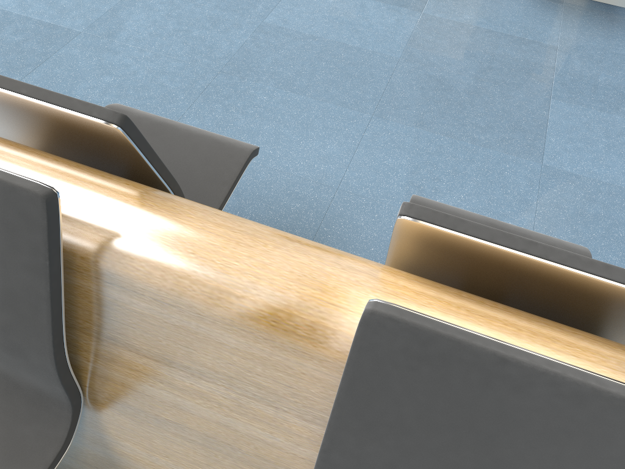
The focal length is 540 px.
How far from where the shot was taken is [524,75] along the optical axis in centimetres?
266

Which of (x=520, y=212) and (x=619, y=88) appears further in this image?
(x=619, y=88)

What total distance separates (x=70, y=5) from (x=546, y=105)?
7.90ft

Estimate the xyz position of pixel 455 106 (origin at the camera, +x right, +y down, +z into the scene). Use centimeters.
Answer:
(65, -58, 246)

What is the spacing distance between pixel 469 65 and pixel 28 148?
2.23 metres

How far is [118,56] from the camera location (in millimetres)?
2516

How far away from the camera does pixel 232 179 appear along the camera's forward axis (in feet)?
4.95

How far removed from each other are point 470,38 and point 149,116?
6.27 feet

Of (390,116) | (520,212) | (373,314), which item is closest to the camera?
(373,314)

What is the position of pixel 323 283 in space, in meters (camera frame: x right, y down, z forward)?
(0.02, 0.08, 0.84)

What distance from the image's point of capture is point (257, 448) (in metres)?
0.98

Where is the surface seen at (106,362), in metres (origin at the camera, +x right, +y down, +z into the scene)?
(-0.38, 0.24, 1.00)

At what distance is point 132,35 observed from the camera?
263 cm

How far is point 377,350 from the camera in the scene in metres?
0.71

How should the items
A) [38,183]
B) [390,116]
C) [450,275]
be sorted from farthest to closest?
[390,116] > [450,275] > [38,183]

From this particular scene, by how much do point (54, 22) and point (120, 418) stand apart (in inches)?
90.4

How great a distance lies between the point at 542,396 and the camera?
0.67 metres

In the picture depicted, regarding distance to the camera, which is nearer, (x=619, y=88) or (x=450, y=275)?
(x=450, y=275)

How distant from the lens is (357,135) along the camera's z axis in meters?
2.28

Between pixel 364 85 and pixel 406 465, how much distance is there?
6.61 ft

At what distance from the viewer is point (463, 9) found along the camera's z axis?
3.04 m

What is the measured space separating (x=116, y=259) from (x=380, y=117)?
5.59 feet

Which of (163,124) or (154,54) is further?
(154,54)
